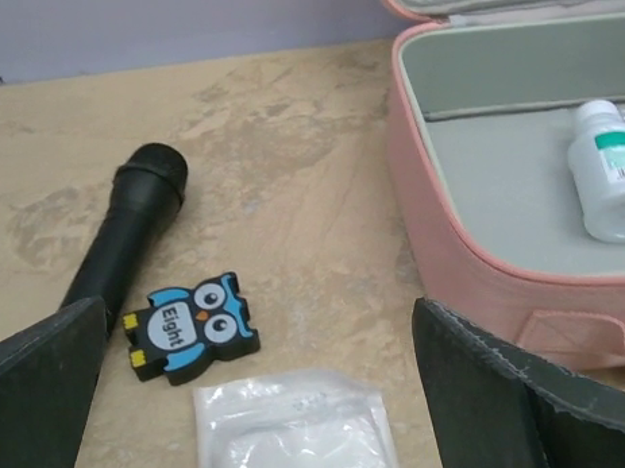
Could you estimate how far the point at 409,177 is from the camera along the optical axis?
31.4 cm

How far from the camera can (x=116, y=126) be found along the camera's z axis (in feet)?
1.440

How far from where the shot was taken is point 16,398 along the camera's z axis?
0.315ft

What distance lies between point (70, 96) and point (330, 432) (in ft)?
1.277

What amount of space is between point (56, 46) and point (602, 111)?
19.01 inches

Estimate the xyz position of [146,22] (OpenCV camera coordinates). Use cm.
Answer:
(-16.2, -20.6, 50.0)

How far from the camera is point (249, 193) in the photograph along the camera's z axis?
14.91 inches

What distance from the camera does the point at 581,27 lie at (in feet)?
1.219

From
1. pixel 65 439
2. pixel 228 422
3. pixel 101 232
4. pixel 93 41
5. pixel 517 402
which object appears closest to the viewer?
pixel 517 402

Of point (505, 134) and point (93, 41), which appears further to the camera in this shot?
point (93, 41)

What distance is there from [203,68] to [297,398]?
343 millimetres

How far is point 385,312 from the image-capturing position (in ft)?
1.019

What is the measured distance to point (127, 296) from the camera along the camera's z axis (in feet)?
0.999

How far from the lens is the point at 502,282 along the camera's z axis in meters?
0.231

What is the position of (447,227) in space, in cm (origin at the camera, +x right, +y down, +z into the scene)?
(6.3, -0.3, 25.2)

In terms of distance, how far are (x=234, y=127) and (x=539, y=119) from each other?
23.9 centimetres

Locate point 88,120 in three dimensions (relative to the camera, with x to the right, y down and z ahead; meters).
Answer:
(-0.195, -0.098, 0.445)

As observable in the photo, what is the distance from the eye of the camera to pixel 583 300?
0.228 meters

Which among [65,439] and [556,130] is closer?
[65,439]

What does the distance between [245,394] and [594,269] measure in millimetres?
216

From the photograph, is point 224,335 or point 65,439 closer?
point 65,439

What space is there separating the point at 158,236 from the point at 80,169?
118mm

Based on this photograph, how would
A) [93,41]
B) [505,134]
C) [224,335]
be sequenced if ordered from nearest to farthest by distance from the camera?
[224,335] → [505,134] → [93,41]
